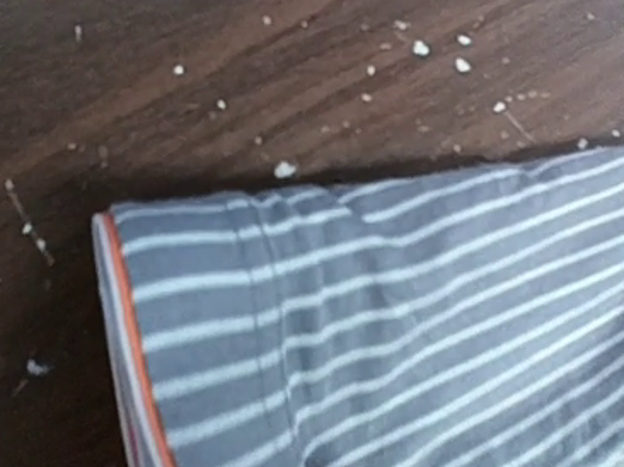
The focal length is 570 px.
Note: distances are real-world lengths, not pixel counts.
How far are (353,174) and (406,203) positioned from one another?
0.043ft

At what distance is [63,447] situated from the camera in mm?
100

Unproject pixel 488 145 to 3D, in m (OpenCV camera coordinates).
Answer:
(0.044, -0.022, 0.136)

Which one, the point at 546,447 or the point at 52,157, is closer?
the point at 52,157

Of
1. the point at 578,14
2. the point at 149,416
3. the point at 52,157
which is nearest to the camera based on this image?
the point at 149,416

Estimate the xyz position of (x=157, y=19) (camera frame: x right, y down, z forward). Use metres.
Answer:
(-0.033, -0.045, 0.112)

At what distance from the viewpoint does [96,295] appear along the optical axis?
105 mm

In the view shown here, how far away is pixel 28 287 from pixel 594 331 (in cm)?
13.3

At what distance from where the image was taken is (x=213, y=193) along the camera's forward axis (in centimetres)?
11.3

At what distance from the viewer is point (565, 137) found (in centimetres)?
14.6

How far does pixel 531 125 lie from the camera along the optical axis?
142 millimetres

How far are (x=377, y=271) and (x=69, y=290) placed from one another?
0.200 feet

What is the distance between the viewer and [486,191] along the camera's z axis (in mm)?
130

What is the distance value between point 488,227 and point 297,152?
4.7 cm

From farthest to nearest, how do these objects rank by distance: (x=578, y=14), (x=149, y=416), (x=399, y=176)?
(x=578, y=14)
(x=399, y=176)
(x=149, y=416)

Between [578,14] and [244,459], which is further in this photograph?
[578,14]

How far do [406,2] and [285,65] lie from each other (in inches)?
1.47

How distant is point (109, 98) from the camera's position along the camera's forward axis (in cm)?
10.8

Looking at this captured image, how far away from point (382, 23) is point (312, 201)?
0.05 meters

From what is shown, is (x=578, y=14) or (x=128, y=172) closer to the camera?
(x=128, y=172)

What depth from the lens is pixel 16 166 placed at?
0.10 meters

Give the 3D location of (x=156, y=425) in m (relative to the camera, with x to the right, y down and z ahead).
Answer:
(-0.024, 0.029, 0.082)

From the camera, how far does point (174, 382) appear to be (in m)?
0.08
